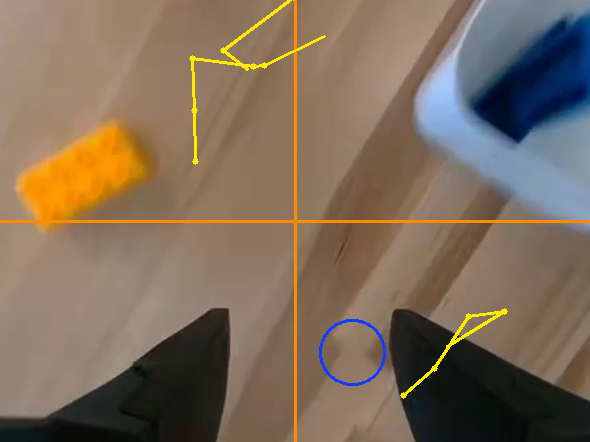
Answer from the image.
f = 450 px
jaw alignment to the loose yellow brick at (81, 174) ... 11.5cm to the left, 1.3cm up
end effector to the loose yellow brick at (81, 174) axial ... 14.4cm
